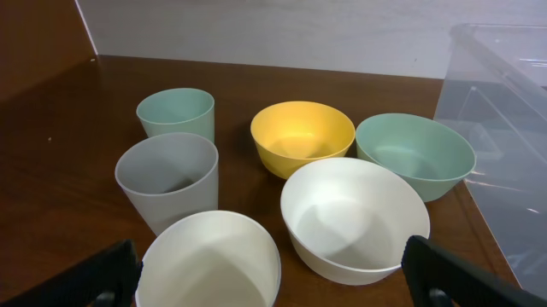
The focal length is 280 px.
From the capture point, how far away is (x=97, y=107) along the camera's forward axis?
1.499 ft

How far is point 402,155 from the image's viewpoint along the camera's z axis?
351mm

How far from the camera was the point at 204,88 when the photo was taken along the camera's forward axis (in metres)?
0.510

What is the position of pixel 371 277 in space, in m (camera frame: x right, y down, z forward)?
(0.070, 0.090, 0.200)

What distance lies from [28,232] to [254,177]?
0.228 meters

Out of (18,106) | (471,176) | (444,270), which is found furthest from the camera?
(18,106)

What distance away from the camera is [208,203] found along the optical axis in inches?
8.70

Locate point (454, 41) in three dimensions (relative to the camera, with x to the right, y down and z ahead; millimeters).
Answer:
(207, -131, 317)

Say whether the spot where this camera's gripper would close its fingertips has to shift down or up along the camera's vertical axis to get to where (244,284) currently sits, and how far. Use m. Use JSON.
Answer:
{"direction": "down", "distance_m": 0.064}

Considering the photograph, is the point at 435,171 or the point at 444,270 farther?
the point at 435,171

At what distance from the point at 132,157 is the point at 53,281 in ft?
0.571

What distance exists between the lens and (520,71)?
216mm

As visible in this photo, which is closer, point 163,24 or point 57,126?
point 57,126

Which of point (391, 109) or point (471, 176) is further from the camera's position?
point (391, 109)

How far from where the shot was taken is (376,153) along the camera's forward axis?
352 mm

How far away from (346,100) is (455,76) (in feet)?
0.572

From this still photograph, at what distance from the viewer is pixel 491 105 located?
0.255 meters

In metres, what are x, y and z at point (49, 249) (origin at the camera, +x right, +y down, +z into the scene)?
(-0.206, 0.087, 0.251)

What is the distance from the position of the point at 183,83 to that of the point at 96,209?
310 millimetres

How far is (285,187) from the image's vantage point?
0.240 m

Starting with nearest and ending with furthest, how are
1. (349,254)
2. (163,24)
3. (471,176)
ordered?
1. (349,254)
2. (471,176)
3. (163,24)

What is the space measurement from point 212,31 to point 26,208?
0.437 meters

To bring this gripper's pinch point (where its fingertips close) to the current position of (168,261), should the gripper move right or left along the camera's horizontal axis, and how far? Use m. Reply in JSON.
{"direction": "left", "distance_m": 0.064}

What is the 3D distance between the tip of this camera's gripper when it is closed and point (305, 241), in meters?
0.165

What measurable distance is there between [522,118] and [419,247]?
206 mm

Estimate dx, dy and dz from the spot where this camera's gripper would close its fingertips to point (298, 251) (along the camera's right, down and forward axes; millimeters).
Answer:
(20, 46, 134)

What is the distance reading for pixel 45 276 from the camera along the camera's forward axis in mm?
231
